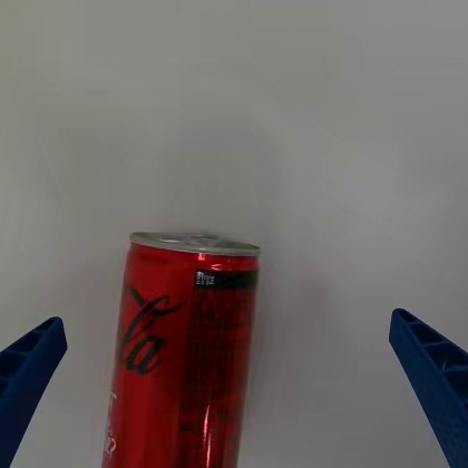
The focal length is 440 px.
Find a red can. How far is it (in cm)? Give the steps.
Position in the image: (181, 388)
Opposite edges: (113, 378), (245, 394)
Size in the image = √((245 − 113)² + (394 − 378)²) = 133 px
Physical size ≈ 5.0 cm
Depth = focal length × physical size / size in the image = 440 × 5.0 / 133 = 16.5 cm
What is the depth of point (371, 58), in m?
0.197
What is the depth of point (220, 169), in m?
0.201
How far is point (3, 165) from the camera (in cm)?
20.8
